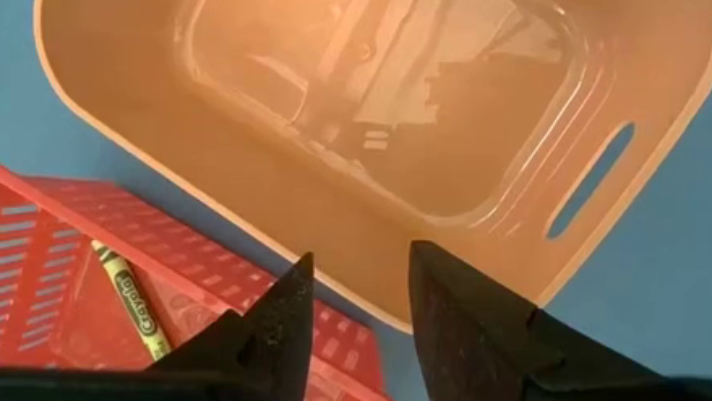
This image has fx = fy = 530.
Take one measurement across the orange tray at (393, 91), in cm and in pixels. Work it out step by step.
Physical span ≈ 16.2 cm
Opposite edges: (35, 10), (664, 155)
Span in pixels = √((664 − 35)² + (155 − 10)²) = 645 px
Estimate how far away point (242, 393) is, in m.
0.04
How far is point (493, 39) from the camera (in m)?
0.17
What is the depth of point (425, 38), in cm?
17.2
